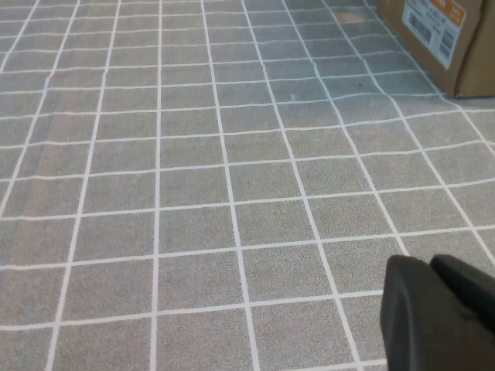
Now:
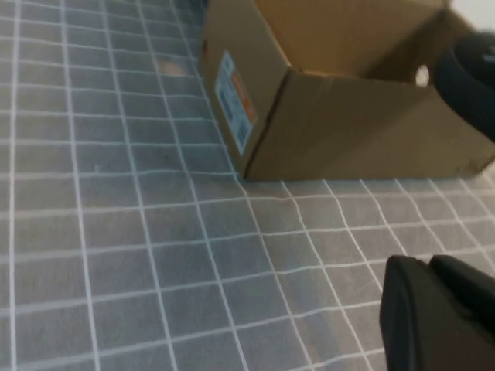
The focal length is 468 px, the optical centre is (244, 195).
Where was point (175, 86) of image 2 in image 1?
[358, 30]
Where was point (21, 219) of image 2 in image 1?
[229, 136]
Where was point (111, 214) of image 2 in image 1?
[313, 131]
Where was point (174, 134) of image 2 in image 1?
[365, 66]
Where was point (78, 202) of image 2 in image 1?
[280, 124]
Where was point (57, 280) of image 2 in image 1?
[270, 183]
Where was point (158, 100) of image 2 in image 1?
[342, 42]
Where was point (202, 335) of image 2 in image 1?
[436, 231]
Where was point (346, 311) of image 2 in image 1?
out of view
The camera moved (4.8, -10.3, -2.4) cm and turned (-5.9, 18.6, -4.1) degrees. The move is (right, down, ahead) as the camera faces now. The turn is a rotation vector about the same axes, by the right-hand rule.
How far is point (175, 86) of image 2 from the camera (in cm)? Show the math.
Match in image 1: (358, 30)
Lens distortion: small
Corrected for the turn = (358, 30) rotated by (5.9, -18.6, 4.1) degrees = (219, -17)
Disparity in y = -17 - 86 = -103 px
Pixels from centre = -17 - 195 = -212 px
Depth = (focal length × move down - pixels from centre × move ahead) / disparity = (468 × (-10.3) - (-212) × (-2.4)) / (-103) = (-4820.4 - 508.8) / (-103) = -5329.2 / (-103) = 51.7 cm
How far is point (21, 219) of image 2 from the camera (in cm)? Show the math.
Match in image 1: (229, 136)
Lens distortion: small
Corrected for the turn = (229, 136) rotated by (5.9, -18.6, 4.1) degrees = (74, 73)
Disparity in y = 73 - 219 = -146 px
Pixels from centre = 73 - 195 = -122 px
Depth = (focal length × move down - pixels from centre × move ahead) / disparity = (468 × (-10.3) - (-122) × (-2.4)) / (-146) = (-4820.4 - 292.8) / (-146) = -5113.2 / (-146) = 35.0 cm
